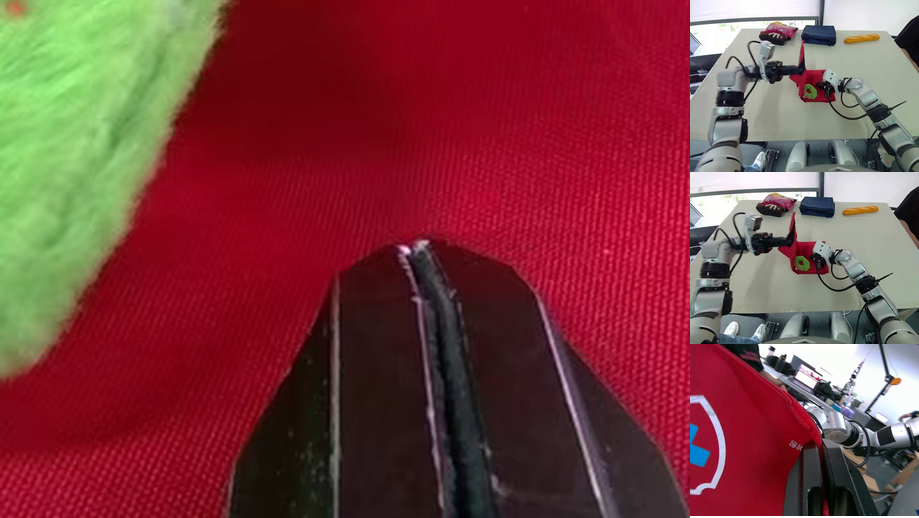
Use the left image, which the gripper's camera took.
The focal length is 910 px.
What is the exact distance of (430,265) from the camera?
0.264 feet

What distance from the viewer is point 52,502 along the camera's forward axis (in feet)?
0.27

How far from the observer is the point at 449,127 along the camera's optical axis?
109mm

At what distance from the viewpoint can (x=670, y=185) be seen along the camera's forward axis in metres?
0.10

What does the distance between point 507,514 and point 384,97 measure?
64 millimetres

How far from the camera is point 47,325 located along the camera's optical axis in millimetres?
75

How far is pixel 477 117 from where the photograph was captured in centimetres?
10.9

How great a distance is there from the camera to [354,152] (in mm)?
107

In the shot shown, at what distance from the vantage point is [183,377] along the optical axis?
0.292ft

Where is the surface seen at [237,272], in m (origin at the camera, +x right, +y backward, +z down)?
(-0.012, -0.097, 0.001)

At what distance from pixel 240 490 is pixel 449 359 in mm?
18

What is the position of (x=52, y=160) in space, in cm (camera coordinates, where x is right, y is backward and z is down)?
(-2.2, -6.8, -0.8)

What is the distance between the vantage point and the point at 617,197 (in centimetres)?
10.4

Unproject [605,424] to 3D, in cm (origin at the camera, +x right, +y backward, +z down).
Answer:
(1.9, -6.7, 1.2)

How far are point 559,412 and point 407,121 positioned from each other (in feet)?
0.17

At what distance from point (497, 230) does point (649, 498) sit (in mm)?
44

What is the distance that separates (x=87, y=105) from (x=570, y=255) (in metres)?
0.06

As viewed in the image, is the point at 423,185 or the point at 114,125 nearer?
the point at 114,125

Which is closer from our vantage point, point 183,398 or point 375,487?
point 375,487
